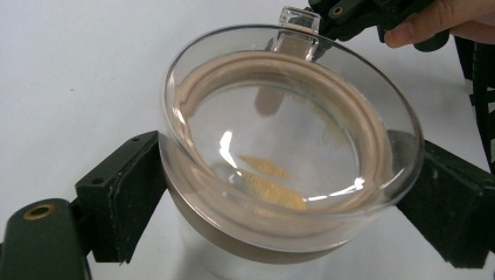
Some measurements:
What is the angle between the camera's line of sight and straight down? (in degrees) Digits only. 34
